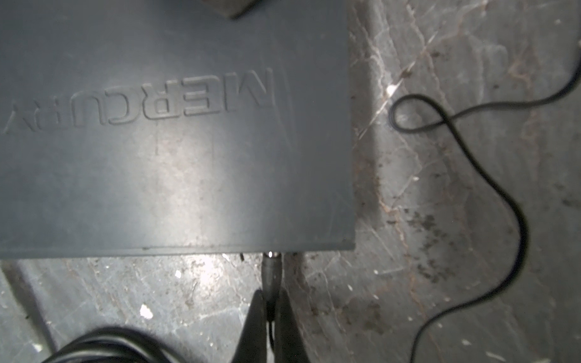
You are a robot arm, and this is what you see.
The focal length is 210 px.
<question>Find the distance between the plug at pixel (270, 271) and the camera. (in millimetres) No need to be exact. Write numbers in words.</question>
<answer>eighty-five millimetres</answer>
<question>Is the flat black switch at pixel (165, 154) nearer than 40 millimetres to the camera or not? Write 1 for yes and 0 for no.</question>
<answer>0</answer>
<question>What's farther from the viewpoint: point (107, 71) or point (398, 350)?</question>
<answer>point (398, 350)</answer>
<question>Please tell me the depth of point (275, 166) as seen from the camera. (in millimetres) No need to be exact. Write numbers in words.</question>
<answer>seventy-five millimetres</answer>
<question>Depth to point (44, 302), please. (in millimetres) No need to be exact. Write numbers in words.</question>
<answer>one hundred six millimetres</answer>
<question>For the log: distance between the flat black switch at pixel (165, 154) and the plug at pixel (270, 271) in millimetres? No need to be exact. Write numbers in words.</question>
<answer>fifty-nine millimetres</answer>
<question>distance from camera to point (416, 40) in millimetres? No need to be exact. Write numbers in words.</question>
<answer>ninety millimetres</answer>
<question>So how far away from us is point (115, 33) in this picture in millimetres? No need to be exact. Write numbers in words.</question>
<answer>seventy-five millimetres</answer>
